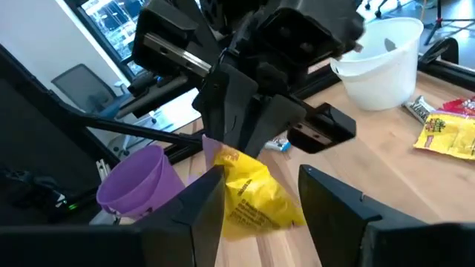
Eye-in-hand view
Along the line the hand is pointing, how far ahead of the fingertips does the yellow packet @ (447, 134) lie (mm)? about 218 millimetres
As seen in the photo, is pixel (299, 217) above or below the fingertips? below
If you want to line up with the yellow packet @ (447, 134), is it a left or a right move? right
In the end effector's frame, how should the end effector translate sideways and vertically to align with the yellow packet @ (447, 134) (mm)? 277 millimetres to the right and 63 millimetres down
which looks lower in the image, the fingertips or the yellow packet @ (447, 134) the fingertips
